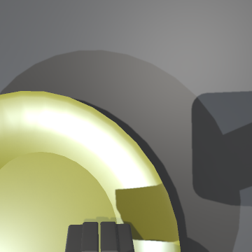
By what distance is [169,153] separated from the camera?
0.167 meters

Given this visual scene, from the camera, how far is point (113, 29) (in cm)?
16.9

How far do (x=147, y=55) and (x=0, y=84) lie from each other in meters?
0.087

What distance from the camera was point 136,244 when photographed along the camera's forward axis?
0.540ft

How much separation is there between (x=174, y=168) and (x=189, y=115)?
2.7cm

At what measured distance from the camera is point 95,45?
17.2 cm

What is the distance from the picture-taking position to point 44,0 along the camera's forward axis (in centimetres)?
17.7

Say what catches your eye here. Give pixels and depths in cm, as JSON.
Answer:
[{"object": "plate", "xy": [39, 179], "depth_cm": 18.3}]

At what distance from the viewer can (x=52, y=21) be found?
0.581 feet

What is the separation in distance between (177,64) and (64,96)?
0.183 feet

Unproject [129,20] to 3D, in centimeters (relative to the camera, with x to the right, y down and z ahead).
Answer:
(0.2, -5.2, 16.6)

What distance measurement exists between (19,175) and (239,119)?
0.392ft

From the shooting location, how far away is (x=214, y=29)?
156mm

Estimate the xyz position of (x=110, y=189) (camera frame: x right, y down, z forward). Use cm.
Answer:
(-0.8, 3.2, 17.0)

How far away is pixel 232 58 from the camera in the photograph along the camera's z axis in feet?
0.510
